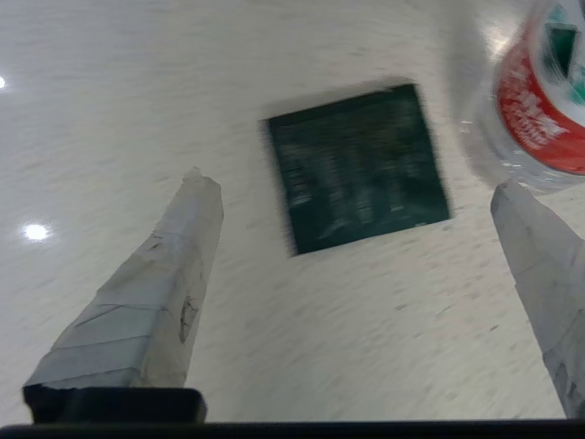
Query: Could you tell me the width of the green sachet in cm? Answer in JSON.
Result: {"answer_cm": 8.2}
